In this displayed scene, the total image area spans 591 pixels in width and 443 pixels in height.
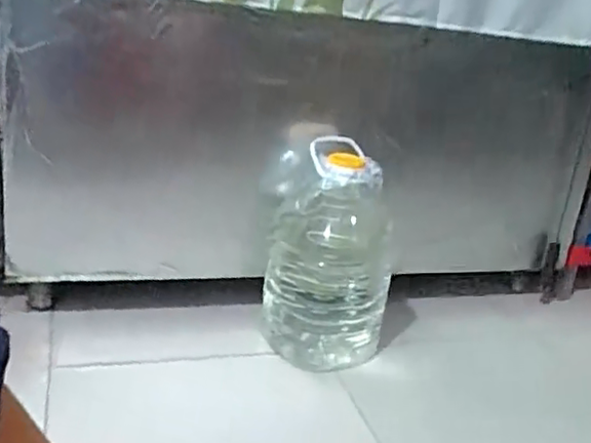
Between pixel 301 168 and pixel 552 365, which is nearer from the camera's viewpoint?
pixel 301 168

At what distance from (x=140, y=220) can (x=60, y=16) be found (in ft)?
1.60

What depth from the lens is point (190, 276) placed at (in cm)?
164.6

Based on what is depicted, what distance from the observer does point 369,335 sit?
1544 mm

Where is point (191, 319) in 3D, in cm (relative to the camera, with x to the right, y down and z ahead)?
(-25.7, 24.2, 165.4)

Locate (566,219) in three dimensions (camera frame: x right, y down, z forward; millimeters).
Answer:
(834, -5, 2001)

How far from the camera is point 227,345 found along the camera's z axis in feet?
5.21

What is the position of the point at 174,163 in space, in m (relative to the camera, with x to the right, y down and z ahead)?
(-0.284, -0.137, 1.578)

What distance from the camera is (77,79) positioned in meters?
1.47

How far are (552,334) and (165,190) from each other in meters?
1.21

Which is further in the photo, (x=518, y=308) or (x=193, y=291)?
(x=518, y=308)

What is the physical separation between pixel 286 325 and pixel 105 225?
49.4cm

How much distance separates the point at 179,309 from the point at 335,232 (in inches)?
17.24

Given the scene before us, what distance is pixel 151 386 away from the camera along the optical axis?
1649 millimetres

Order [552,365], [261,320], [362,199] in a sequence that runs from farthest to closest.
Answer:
[552,365], [261,320], [362,199]

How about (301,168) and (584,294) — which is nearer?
(301,168)

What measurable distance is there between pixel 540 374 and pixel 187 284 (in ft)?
3.51

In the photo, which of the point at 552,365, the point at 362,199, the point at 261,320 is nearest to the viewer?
the point at 362,199

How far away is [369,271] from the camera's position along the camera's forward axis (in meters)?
1.49

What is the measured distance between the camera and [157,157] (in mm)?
1575

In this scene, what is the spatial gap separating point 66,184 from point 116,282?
266mm

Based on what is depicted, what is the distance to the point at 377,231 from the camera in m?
1.49

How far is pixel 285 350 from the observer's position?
1524 millimetres
